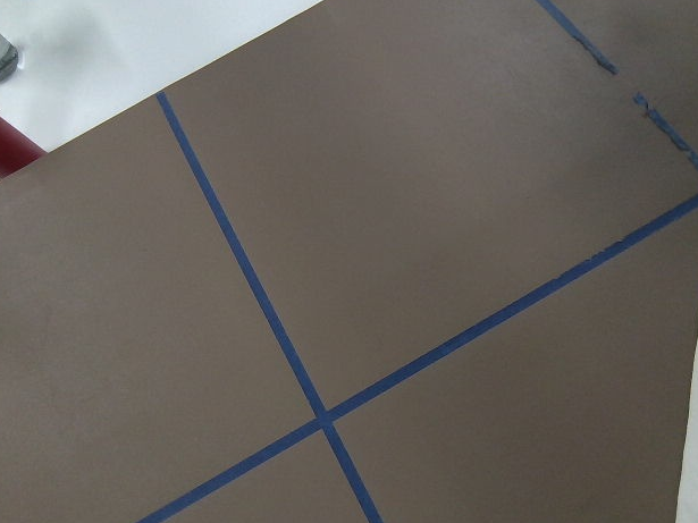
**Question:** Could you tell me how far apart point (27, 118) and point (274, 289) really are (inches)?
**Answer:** 19.7

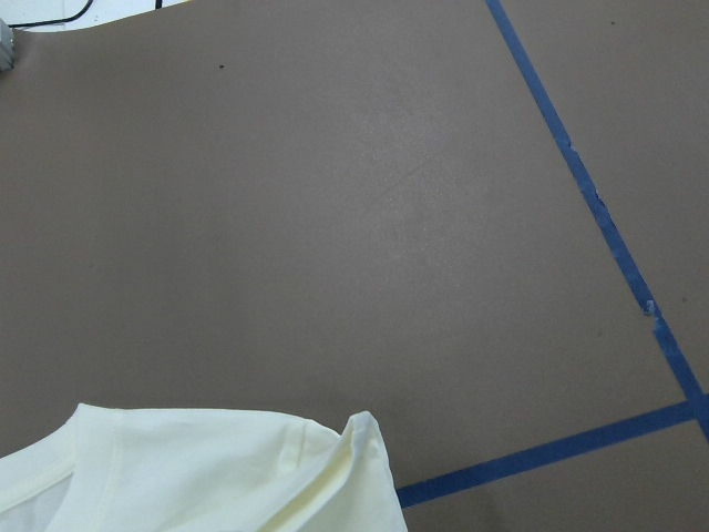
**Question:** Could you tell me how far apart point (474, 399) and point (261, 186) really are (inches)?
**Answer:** 7.6

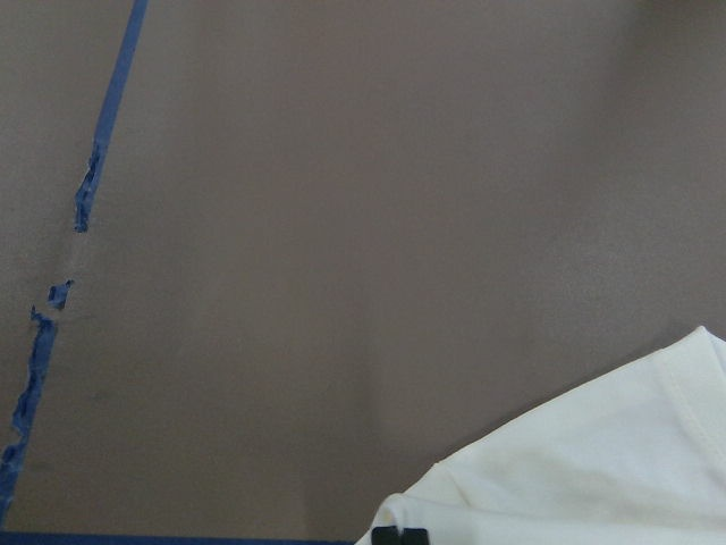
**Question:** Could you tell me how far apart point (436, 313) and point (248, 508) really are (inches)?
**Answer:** 4.6

